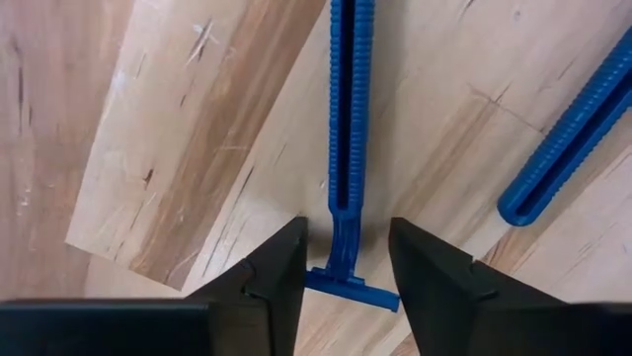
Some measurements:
Say how far the tool tip is from the blue razor @ x=345, y=148. Measure in mm. Just the number.
36
